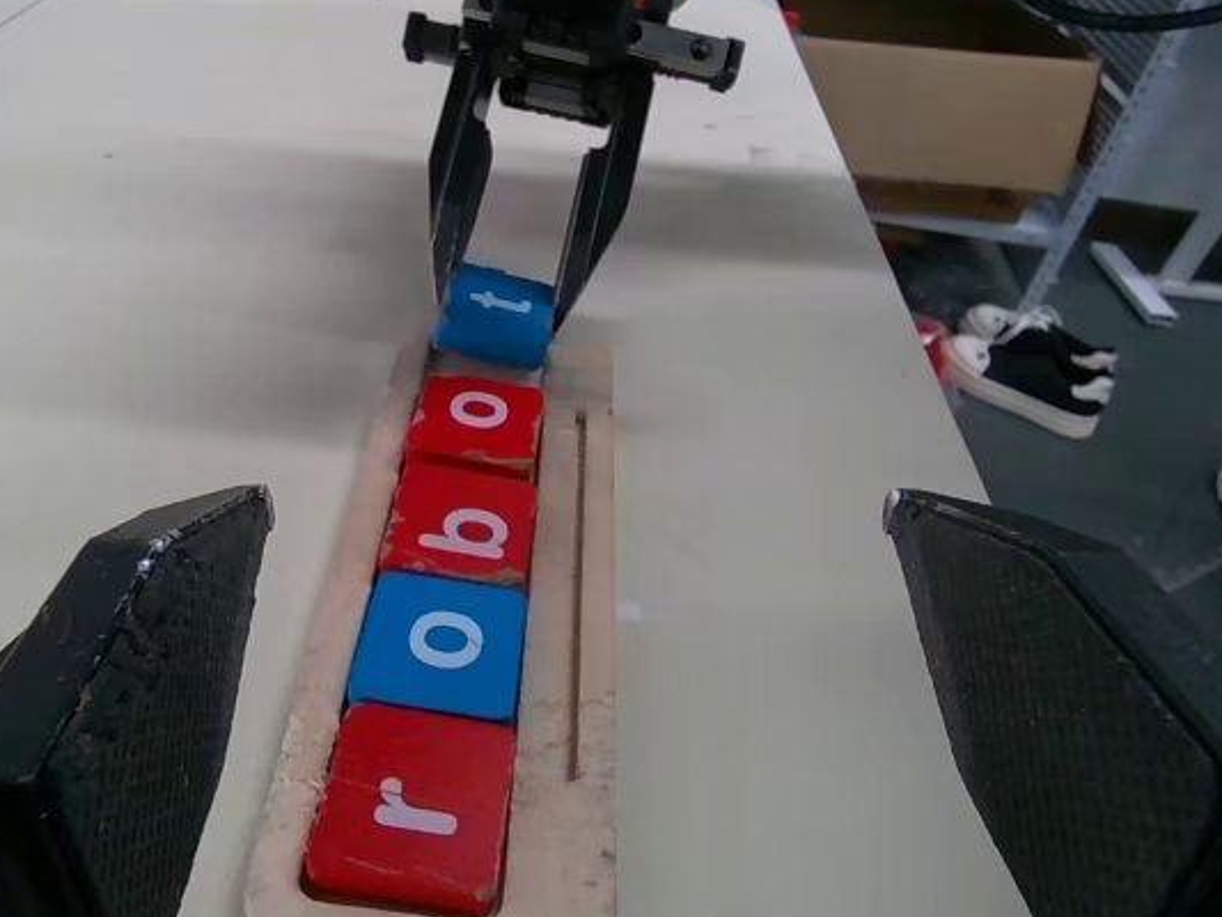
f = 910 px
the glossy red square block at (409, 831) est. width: 0.03 m.
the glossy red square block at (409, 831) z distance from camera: 0.15 m.
